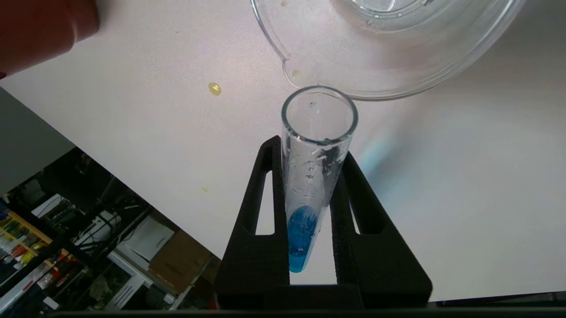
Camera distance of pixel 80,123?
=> about 36.4cm
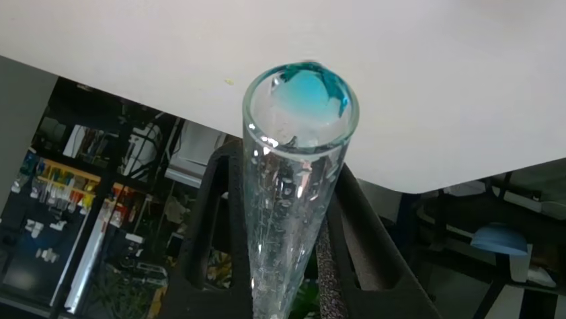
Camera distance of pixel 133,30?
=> about 30.4cm
